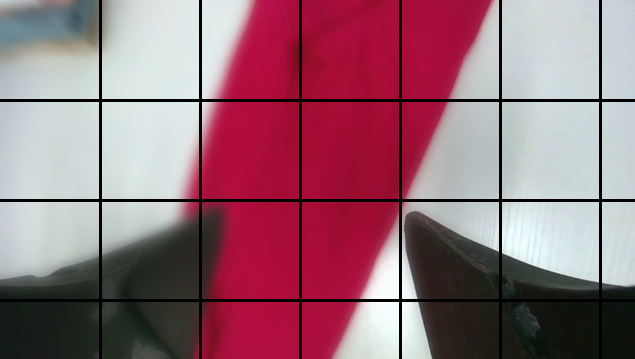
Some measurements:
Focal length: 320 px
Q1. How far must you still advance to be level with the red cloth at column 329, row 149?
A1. Approximately 13.8 cm.

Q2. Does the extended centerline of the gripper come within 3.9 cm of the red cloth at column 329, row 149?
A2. Nope.

